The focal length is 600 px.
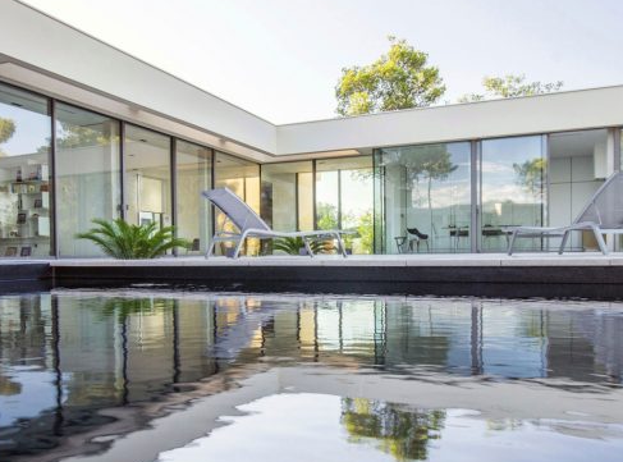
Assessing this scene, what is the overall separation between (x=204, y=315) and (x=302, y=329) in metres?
0.78

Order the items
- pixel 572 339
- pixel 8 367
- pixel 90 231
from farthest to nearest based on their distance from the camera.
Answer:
1. pixel 90 231
2. pixel 572 339
3. pixel 8 367

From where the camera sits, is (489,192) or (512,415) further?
(489,192)

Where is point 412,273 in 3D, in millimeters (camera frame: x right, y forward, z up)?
(877, 5230, -371)

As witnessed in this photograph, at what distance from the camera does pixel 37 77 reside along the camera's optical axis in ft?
30.0

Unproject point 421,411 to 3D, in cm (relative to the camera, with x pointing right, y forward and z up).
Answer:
(21, 116, -35)

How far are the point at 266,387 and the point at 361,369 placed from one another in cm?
33

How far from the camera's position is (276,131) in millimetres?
15182

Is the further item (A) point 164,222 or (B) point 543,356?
(A) point 164,222

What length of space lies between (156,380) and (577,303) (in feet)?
10.2

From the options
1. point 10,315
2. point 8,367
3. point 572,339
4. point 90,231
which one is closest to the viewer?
point 8,367

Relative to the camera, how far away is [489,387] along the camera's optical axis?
139 cm

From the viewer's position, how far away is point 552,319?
286 centimetres

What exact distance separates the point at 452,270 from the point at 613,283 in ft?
4.00

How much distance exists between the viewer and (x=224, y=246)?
14.5 metres

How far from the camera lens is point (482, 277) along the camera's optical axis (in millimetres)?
5013

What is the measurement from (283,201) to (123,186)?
593 centimetres

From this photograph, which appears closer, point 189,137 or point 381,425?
point 381,425

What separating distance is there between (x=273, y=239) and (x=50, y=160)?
5680 millimetres

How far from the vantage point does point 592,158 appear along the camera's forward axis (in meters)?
15.4

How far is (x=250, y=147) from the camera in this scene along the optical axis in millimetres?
14190

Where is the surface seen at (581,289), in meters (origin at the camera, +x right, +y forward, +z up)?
(2.08, 4.64, -0.46)

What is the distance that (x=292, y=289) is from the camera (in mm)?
5624
